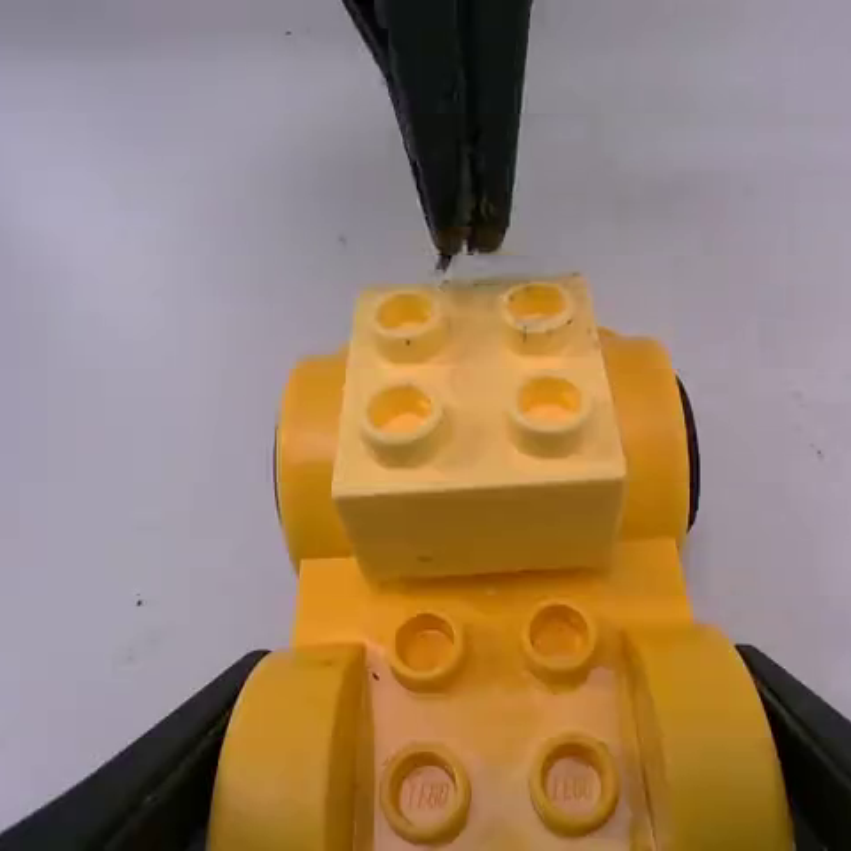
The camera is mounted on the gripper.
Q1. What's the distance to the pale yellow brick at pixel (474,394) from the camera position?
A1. around 8.4 cm

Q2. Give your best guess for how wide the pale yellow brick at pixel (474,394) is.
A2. around 3.3 cm

